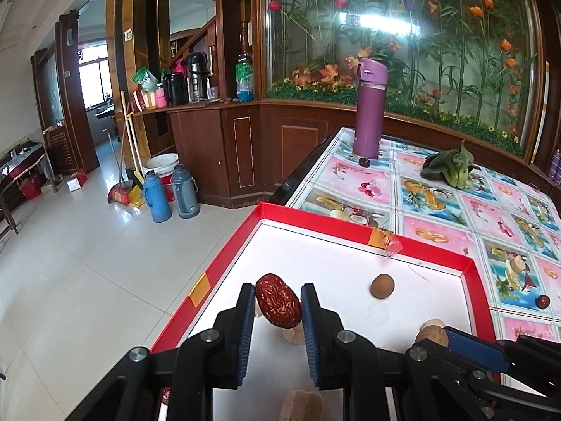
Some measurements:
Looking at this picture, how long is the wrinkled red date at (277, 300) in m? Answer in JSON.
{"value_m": 0.030}

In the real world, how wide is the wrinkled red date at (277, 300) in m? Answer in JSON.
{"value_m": 0.018}

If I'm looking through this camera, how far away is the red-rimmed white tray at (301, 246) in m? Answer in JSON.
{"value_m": 0.248}

